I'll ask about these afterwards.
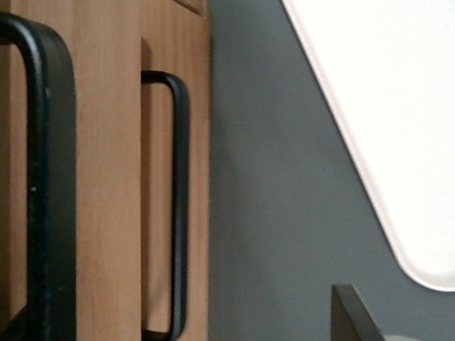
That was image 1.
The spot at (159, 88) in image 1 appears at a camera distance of 28.7 cm.
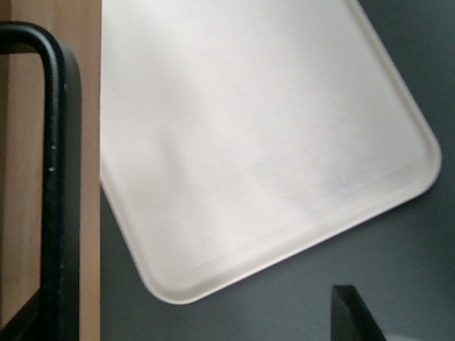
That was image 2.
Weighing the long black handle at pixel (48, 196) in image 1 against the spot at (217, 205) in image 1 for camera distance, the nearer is the long black handle at pixel (48, 196) in image 1.
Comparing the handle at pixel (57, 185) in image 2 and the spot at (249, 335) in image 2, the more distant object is the spot at (249, 335) in image 2.
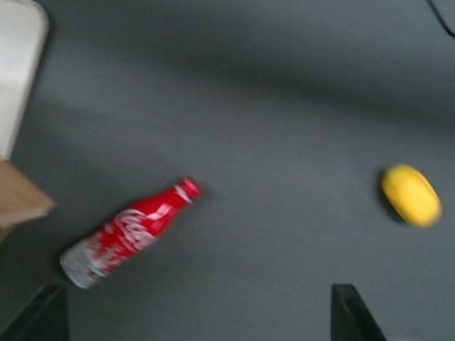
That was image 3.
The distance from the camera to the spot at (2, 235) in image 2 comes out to 15.7 cm.
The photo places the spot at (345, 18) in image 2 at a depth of 38.7 cm.
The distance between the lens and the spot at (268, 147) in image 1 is 38.6 cm.
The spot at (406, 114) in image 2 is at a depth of 37.7 cm.
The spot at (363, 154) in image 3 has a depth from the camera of 60.8 cm.
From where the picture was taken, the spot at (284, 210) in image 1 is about 38.6 cm away.
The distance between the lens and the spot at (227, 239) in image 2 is 39.5 cm.
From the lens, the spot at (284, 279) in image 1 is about 39.2 cm away.
